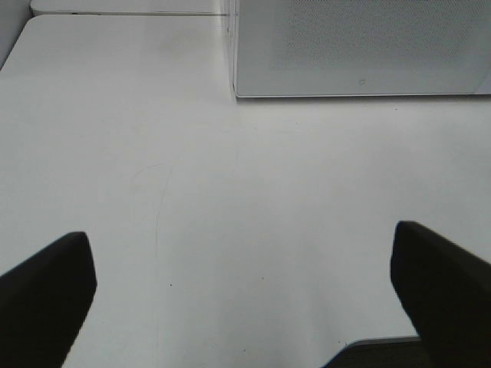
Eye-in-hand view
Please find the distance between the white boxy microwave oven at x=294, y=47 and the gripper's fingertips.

It measures 40 centimeters.

